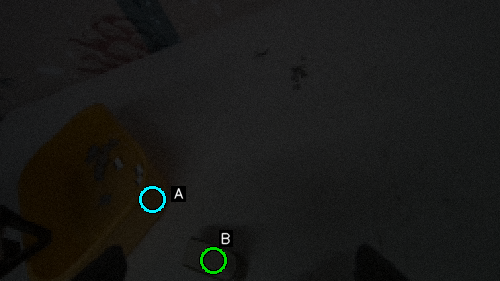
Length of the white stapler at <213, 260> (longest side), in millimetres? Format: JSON {"answer_mm": 66}
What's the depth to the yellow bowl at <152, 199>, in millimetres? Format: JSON {"answer_mm": 278}
